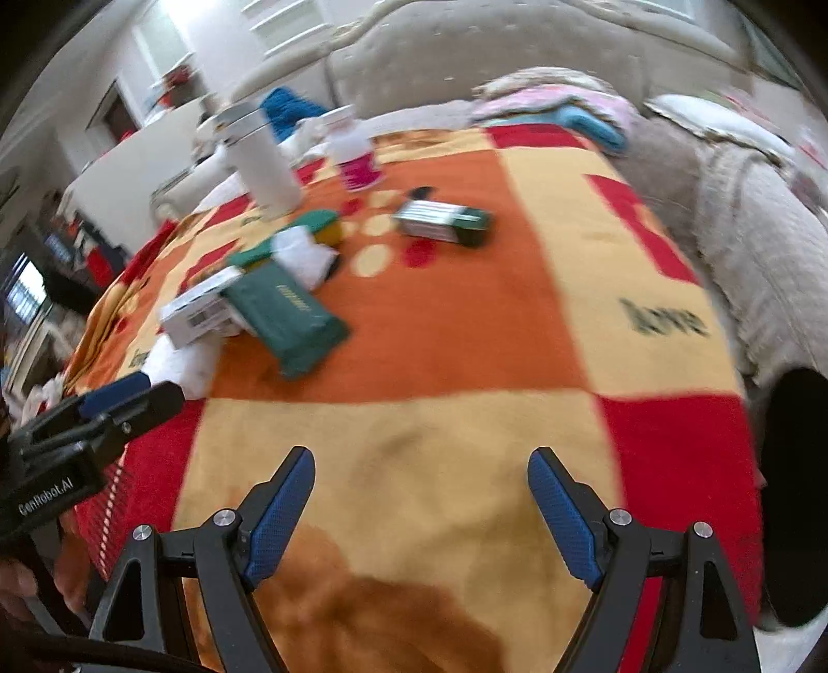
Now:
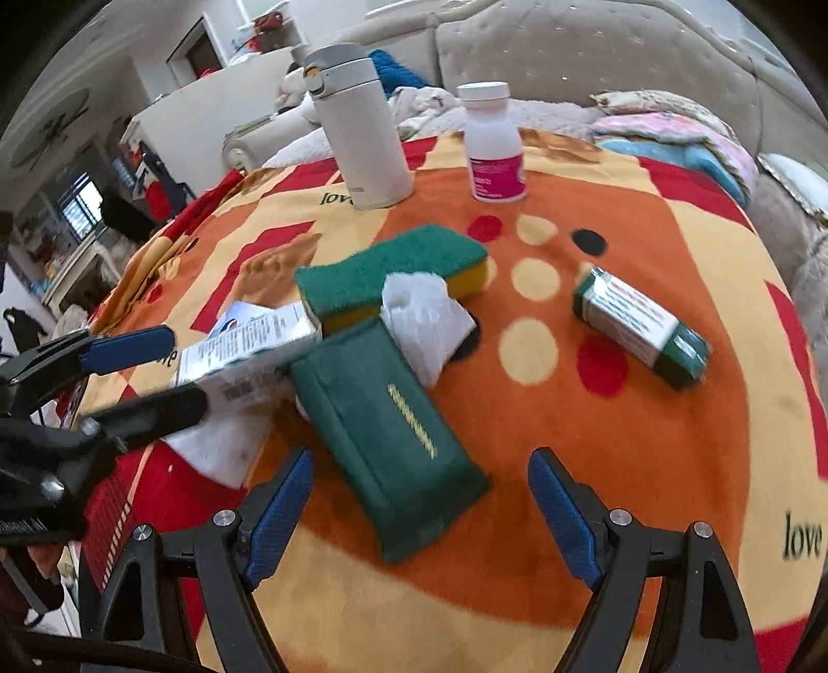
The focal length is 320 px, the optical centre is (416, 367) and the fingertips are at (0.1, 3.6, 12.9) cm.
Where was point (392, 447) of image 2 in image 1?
[280, 307]
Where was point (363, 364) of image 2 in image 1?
[264, 277]
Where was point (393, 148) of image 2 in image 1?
[287, 172]
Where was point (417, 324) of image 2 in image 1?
[293, 253]
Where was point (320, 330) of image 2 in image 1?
[242, 272]
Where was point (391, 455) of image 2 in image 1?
[280, 310]
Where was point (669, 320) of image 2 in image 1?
[457, 208]
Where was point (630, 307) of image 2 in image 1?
[428, 211]
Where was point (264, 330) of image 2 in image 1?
[209, 283]
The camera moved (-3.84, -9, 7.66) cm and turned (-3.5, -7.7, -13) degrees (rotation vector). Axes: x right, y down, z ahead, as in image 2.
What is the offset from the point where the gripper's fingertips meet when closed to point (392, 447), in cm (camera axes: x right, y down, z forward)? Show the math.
In image 1: (280, 307)
Lens distortion: small
Without the rotation = (280, 307) rotated by (3.5, 7.7, 13) degrees = (345, 266)
Disparity in y = 266 - 447 = -181 px
Pixels from centre = 266 - 367 = -101 px
Depth = (focal length · move down - pixels from centre · move ahead) / disparity = (320 · (-9) - (-101) · 7.66) / (-181) = (-2880 - (-773.66)) / (-181) = -2106.34 / (-181) = 11.6 cm
Right of the camera = (x - centre x) · depth / focal length = (392 - 416) · 11.6 / 320 = -0.9 cm
Down from the camera = (y - centre y) · depth / focal length = (447 - 367) · 11.6 / 320 = 2.9 cm
From the fingertips = (right, down, depth) - fingertips = (-0.9, 2.9, 11.6) - (0.1, 3.6, 12.9) = (-1.0, -0.7, -1.3) cm
Would the fingertips close on that exact spot? yes
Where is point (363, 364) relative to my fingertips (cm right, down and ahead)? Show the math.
In image 1: (264, 277)
Lens distortion: too large to triangulate
Depth ≈ 12.4 cm
Right of the camera = (x - centre x) · depth / focal length = (363 - 416) · 12.4 / 320 = -2.1 cm
Down from the camera = (y - centre y) · depth / focal length = (364 - 367) · 12.4 / 320 = -0.1 cm
From the fingertips = (right, down, depth) - fingertips = (-2.1, -0.1, 12.4) - (0.1, 3.6, 12.9) = (-2.2, -3.7, -0.5) cm
Would the fingertips close on that exact spot? no
